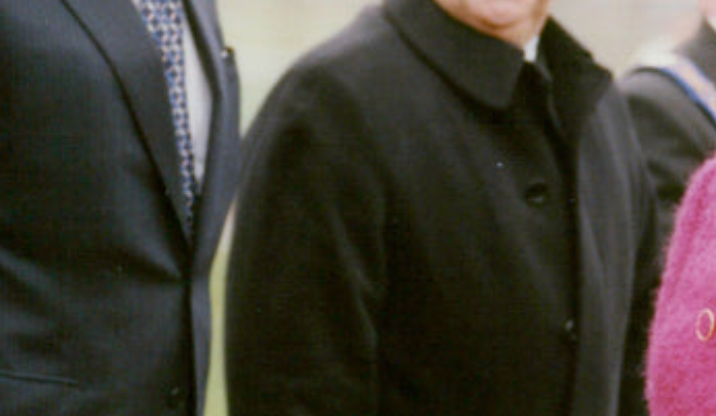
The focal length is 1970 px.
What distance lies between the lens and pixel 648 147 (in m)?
4.55

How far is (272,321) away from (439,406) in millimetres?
372

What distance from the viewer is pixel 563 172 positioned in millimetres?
4087

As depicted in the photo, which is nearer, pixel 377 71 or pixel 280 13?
pixel 377 71

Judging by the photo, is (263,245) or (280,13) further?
(280,13)

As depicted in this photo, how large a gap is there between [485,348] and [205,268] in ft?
2.02

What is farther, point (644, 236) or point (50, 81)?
point (644, 236)

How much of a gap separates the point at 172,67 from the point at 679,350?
114cm

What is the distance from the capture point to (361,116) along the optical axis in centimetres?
393

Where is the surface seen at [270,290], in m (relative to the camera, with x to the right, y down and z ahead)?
(-0.17, 0.16, 3.86)

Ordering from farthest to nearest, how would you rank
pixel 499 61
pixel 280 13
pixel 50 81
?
pixel 280 13
pixel 499 61
pixel 50 81

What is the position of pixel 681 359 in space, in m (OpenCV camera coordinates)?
(0.50, 0.23, 3.03)

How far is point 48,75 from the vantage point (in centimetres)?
342

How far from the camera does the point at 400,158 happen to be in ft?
12.9

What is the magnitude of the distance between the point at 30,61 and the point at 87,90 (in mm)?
112

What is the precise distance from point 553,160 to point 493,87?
0.21m

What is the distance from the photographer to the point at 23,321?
3.44 meters

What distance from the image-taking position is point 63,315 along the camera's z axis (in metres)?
3.46

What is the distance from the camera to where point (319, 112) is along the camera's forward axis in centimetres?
392

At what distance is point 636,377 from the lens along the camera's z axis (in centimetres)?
432

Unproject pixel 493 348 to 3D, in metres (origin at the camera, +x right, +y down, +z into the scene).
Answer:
(0.27, 0.28, 3.92)

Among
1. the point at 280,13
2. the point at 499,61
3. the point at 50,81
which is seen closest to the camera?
the point at 50,81

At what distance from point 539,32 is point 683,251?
1061mm
